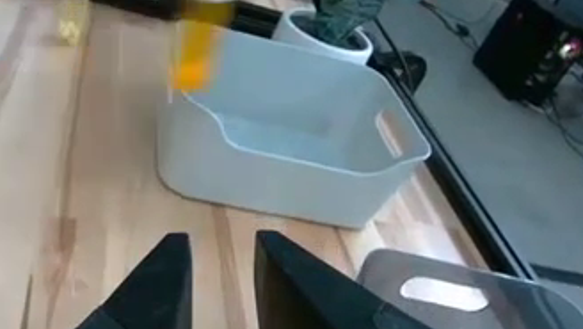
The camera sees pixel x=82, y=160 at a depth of 15.8 inches.
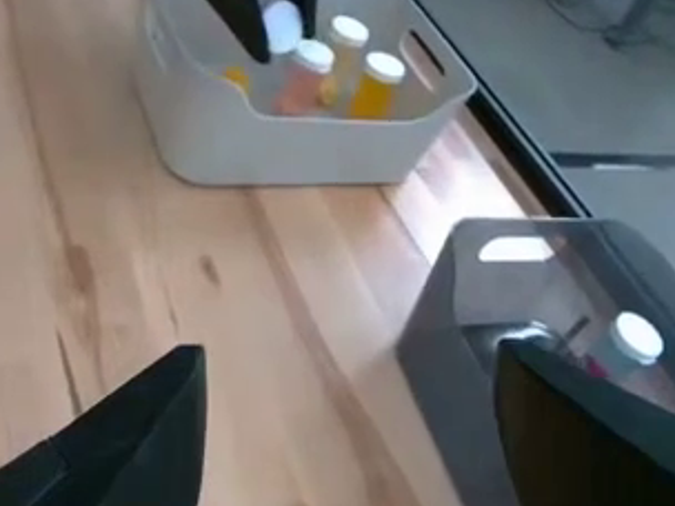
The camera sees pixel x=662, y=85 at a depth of 120.7 inches.
